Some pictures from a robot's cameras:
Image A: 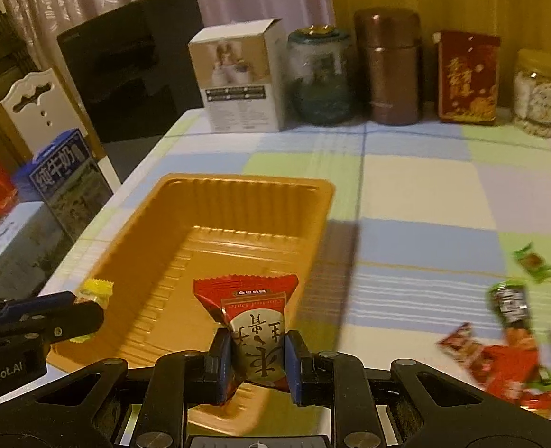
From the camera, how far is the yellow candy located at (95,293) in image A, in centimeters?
20.0
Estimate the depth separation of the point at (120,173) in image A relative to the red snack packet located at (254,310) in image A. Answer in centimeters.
91.3
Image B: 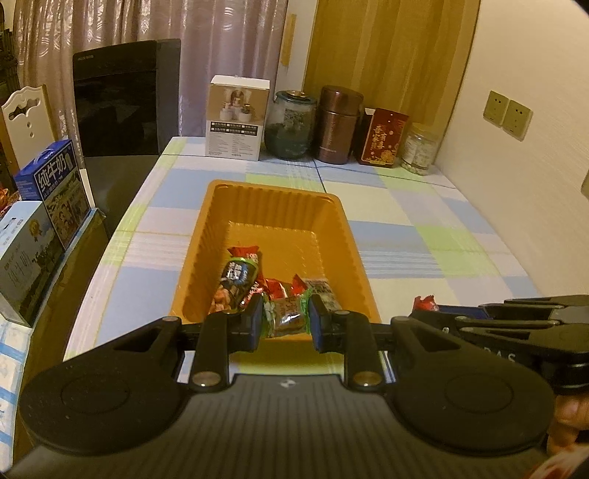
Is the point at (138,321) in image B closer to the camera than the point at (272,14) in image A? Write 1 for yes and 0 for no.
1
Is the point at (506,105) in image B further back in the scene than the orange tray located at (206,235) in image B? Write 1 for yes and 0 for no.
1
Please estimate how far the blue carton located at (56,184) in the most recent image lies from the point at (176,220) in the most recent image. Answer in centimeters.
51.5
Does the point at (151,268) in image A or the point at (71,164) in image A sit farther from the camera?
point at (71,164) in image A
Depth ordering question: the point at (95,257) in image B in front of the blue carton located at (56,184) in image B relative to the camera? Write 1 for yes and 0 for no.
0
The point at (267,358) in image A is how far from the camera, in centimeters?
12.8
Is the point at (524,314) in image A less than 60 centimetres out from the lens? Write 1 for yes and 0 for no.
1
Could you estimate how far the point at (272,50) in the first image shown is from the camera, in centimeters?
52.5
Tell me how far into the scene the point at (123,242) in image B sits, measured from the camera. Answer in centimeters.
37.7
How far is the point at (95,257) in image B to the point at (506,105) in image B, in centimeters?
140.7
